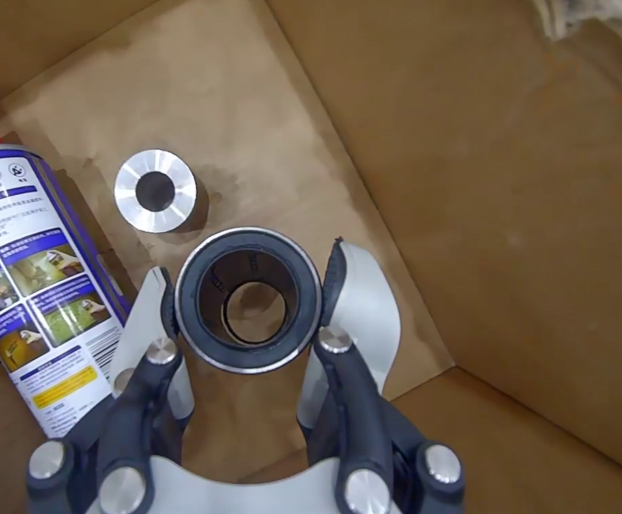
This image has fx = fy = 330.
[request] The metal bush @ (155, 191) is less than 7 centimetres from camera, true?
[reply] no
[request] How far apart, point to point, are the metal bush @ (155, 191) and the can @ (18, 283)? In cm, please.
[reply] 7.1 centimetres
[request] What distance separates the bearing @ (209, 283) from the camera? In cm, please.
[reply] 11.4 centimetres
